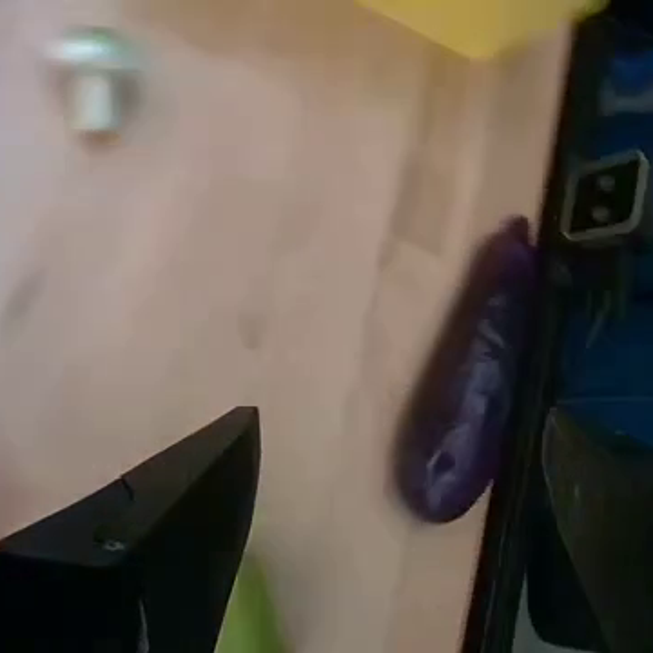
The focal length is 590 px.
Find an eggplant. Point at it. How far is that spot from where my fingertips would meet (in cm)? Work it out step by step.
Where the fingertips would meet: pixel (384, 435), depth ≈ 11.0 cm
Eggplant: pixel (463, 380), depth ≈ 28.2 cm
Ahead = object depth - fingertip depth = 28.2 - 11.0 = 17.2 cm
Right of the fingertips ≈ 5.4 cm
Down from the fingertips ≈ 0.4 cm
Distance = √(ahead² + right² + down²) = √(17.2² + 5.4² + 0.4²) = 18.0 cm
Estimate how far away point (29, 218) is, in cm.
21.5
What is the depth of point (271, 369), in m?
0.253
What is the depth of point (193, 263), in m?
0.241
